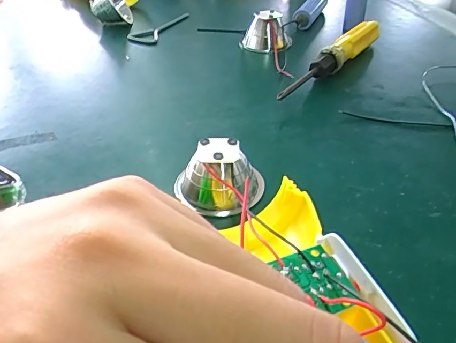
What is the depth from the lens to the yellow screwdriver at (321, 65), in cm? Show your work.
Edges: (278, 100), (377, 21)
True size across the view ≈ 9.4 cm
Size in pixels = √((377 − 278)² + (100 − 21)²) = 127 px
Focal length ≈ 430 px
Depth = focal length × true size / size in pixels = 430 × 9.4 / 127 = 31.8 cm
